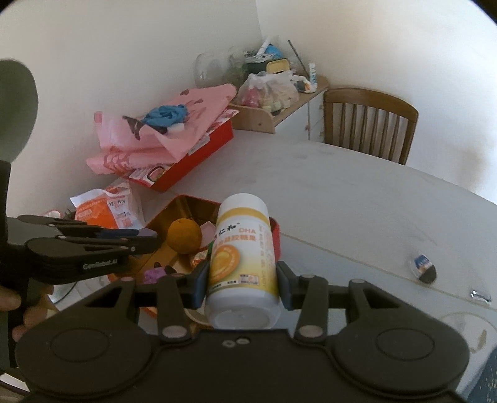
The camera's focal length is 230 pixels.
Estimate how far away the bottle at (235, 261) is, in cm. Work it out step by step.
Real size ≈ 3.8 cm
Opposite edges: (210, 261), (275, 261)
Size in the image = 275 − 210 = 65 px
Distance from the camera = focal length × real size ÷ size in the image = 230 × 3.8 ÷ 65 = 13.4 cm
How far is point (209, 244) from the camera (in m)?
0.344
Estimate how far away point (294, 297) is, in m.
0.095
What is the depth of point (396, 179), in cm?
41.0
